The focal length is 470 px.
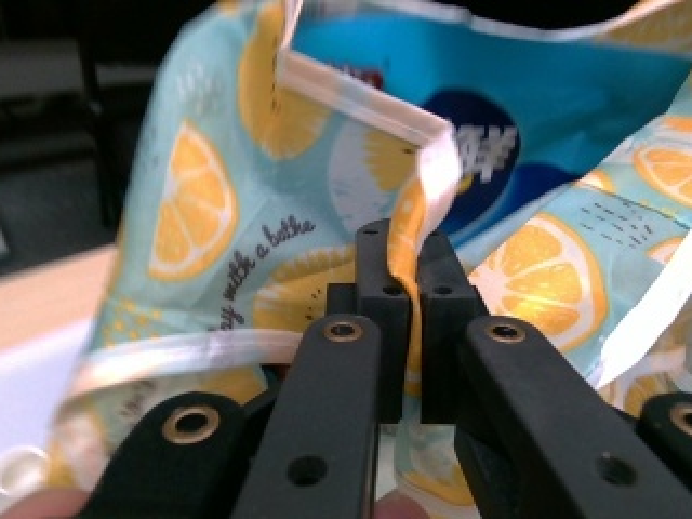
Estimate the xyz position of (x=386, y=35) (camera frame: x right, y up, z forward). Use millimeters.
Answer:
(13, 70, 146)

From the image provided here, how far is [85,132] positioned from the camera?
5.667 ft

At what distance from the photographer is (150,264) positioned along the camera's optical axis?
0.110 meters

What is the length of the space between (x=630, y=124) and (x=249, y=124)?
0.494ft

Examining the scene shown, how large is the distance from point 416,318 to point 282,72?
0.082m

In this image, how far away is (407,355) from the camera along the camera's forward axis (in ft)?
0.285

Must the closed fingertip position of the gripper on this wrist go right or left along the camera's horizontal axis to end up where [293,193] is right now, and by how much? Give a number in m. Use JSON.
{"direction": "left", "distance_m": 0.030}

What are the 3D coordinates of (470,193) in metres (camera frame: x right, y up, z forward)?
(0.051, 0.027, 0.188)

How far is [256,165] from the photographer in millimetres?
134

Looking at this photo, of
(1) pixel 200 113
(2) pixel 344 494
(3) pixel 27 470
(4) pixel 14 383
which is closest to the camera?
(2) pixel 344 494

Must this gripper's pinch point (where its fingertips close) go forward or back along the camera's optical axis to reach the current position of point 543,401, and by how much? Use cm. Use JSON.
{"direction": "back", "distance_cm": 5.4}

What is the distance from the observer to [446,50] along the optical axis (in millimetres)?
157

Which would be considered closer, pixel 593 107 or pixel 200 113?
pixel 200 113

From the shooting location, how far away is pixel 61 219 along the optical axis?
137.3 cm

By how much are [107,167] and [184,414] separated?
1.000m

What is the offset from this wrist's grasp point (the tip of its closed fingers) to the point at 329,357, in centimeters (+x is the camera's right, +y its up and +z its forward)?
(-1.7, -0.7, -4.4)

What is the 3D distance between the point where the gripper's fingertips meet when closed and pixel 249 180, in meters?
0.055

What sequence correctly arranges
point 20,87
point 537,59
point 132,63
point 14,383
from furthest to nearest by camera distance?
1. point 20,87
2. point 132,63
3. point 14,383
4. point 537,59

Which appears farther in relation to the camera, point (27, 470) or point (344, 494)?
point (27, 470)

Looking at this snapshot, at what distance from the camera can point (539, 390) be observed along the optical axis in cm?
6.1

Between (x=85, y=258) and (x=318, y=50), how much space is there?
1.182 ft

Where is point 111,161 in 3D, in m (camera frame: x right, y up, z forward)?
(-0.459, 0.193, 0.936)

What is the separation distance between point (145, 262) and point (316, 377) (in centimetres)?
6.4

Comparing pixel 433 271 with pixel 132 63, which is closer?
pixel 433 271

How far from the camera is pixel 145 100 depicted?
1063 mm

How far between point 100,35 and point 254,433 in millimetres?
850

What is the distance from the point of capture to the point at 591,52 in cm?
16.5
